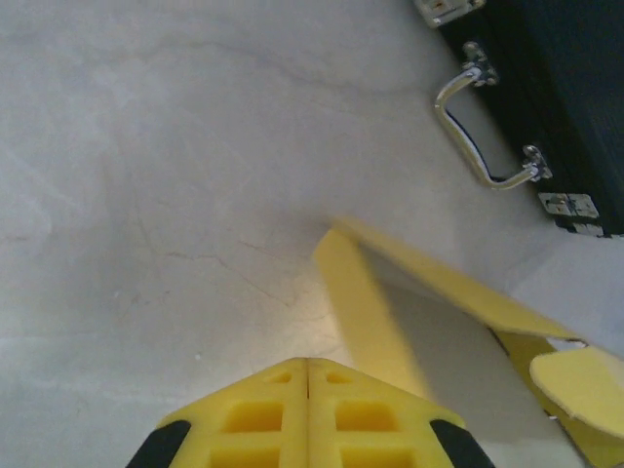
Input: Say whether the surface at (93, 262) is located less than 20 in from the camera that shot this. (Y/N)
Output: Y
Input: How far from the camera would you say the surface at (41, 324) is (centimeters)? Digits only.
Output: 19.0
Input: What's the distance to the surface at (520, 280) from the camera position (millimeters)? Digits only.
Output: 351
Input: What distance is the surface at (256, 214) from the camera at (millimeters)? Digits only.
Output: 232
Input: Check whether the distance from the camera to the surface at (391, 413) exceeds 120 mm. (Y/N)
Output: N
